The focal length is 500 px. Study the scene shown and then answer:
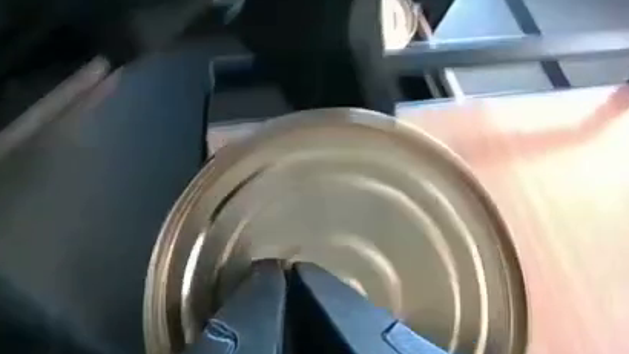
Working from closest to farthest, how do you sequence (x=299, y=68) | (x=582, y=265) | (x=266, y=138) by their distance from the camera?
(x=266, y=138) < (x=299, y=68) < (x=582, y=265)

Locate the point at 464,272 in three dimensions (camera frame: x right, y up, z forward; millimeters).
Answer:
(37, -24, 129)

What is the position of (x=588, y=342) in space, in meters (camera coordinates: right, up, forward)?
(0.096, -0.059, 0.186)

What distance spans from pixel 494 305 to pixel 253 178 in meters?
0.068

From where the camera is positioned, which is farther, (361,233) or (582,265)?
(582,265)

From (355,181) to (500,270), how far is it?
4.3 cm

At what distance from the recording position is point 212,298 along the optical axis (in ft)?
0.388

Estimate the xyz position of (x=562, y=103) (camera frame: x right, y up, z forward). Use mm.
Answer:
(111, 33, 243)

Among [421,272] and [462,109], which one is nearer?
[421,272]

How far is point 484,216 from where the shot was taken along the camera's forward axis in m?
0.132

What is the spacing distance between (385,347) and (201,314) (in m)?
0.063

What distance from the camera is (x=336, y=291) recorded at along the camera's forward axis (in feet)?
0.283

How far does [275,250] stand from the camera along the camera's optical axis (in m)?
0.123

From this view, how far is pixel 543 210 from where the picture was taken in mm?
212

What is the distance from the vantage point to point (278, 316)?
0.075 meters

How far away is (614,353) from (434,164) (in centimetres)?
11.6

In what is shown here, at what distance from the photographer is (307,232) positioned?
4.84 inches

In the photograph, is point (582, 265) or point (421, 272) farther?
point (582, 265)

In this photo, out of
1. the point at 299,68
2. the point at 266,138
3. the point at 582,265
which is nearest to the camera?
the point at 266,138

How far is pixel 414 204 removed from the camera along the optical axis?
12.8 cm

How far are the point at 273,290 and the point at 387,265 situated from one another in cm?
4.8

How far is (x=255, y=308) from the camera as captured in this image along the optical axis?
76mm

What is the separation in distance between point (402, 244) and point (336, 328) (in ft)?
0.189
